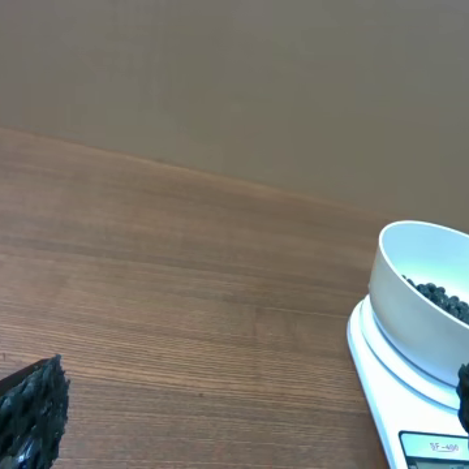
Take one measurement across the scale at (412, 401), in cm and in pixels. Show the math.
Real size ≈ 5.1 cm
Edges: (368, 400), (433, 377)
Apparent size = √((433 - 368)² + (400 - 377)²) = 69 px
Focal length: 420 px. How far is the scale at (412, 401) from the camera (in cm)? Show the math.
Depth = focal length · real size / apparent size = 420 · 5.1 / 69 = 31.0 cm
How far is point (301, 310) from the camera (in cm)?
40.5
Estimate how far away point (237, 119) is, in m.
0.58
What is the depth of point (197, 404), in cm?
28.6
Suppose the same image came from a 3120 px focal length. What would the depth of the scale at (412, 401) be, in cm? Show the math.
Depth = focal length · real size / apparent size = 3120 · 5.1 / 69 = 230.6 cm
